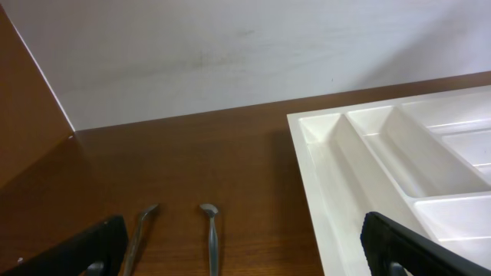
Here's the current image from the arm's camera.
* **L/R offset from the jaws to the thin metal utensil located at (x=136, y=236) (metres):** 0.14 to the left
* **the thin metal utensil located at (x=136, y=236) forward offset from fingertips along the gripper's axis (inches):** 6
